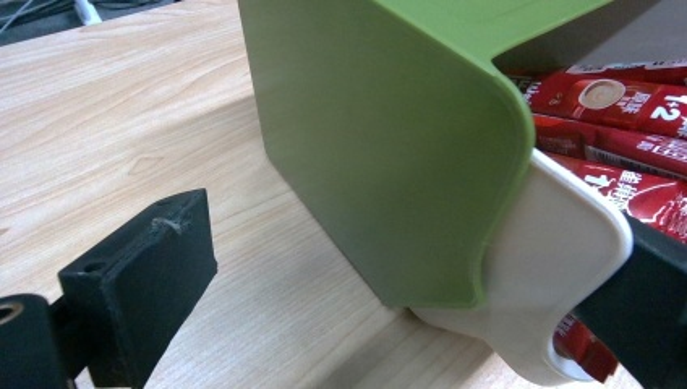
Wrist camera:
**Question:** Could you check which is nearer to the camera, the green box seen at (373, 146) or point (245, 140)?
**Answer:** the green box seen at (373, 146)

**Question:** Estimate the distance that separates the white drawer seen at (550, 268) and the green box seen at (373, 146).
**Answer:** 5.9 cm

**Question:** Is the camera closer to point (405, 36) than to point (180, 143)? True or false?
**Answer:** true

